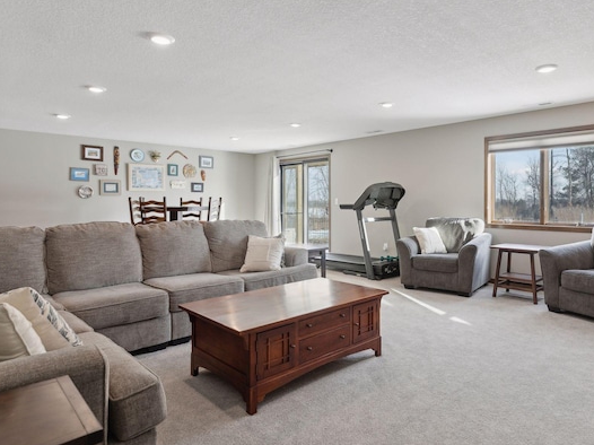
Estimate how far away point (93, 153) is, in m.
7.012
